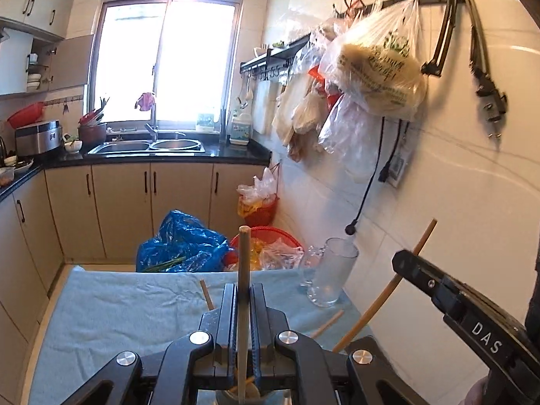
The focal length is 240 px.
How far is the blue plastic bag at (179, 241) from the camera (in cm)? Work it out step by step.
Real size ≈ 28.7 cm
Endpoints: (146, 241), (227, 241)
Size in the image = 227 - 146 = 81 px
Depth = focal length * real size / size in the image = 240 * 28.7 / 81 = 85.0 cm
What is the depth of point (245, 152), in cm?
148.9
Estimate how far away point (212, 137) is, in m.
1.73
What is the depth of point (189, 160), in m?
1.28
